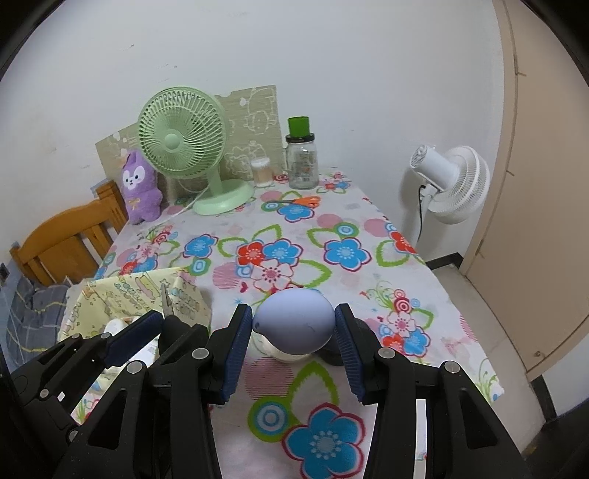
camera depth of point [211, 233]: 18.6 in.
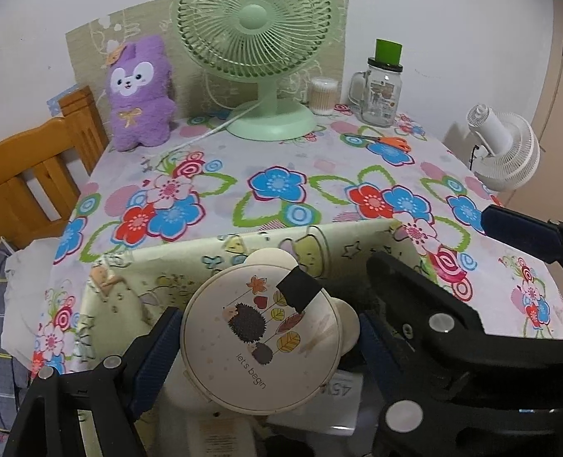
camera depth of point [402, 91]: 22.5 in.
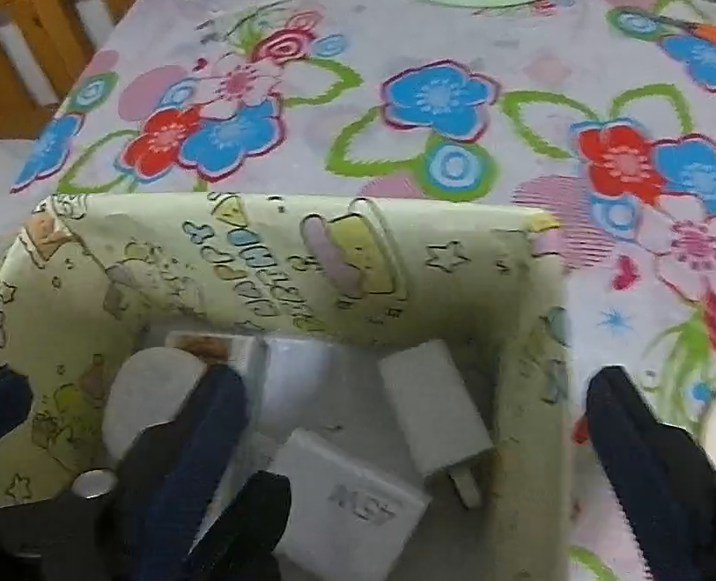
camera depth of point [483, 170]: 11.5 in.
